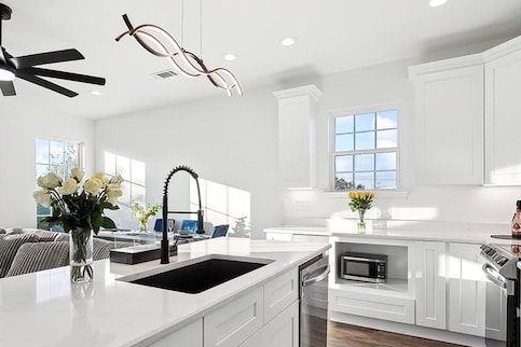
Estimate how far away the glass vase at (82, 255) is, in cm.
132.8
